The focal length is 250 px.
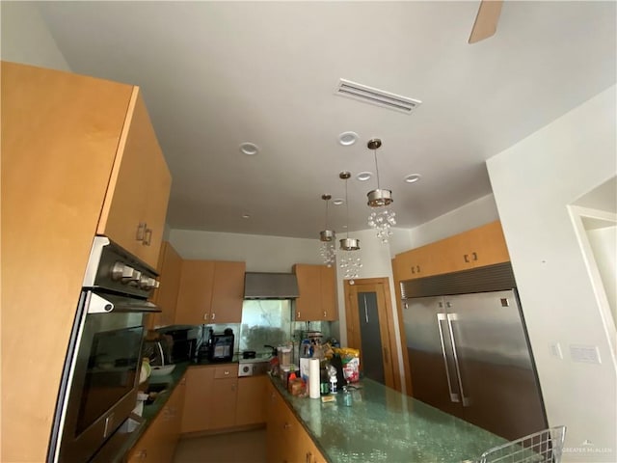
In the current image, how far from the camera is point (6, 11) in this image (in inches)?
37.7

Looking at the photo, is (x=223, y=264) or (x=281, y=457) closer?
(x=281, y=457)

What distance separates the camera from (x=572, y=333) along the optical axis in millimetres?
1665

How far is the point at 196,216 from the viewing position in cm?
354

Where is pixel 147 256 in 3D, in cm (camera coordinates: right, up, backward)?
(-79, -12, -123)

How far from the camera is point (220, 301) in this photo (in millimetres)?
3656

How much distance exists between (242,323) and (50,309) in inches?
139

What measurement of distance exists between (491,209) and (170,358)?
14.3 ft

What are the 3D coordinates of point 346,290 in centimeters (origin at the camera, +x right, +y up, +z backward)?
(62, -96, -409)

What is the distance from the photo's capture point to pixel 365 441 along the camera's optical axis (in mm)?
1228

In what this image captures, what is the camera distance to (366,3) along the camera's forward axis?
111 centimetres

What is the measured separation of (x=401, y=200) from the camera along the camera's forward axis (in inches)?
123

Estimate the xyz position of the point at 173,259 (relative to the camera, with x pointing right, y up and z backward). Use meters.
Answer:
(-1.65, -0.35, -3.06)

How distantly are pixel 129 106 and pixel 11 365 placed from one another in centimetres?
87

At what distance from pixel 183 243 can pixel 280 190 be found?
2206 mm

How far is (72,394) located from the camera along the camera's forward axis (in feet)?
2.31

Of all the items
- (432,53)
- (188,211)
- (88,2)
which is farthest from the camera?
(188,211)

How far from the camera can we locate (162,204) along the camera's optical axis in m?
1.43

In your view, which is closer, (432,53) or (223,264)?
(432,53)

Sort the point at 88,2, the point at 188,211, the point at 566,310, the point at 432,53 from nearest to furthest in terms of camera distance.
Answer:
the point at 88,2 → the point at 432,53 → the point at 566,310 → the point at 188,211

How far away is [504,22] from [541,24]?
197 mm

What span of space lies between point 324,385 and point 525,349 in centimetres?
163

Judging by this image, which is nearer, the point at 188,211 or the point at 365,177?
the point at 365,177
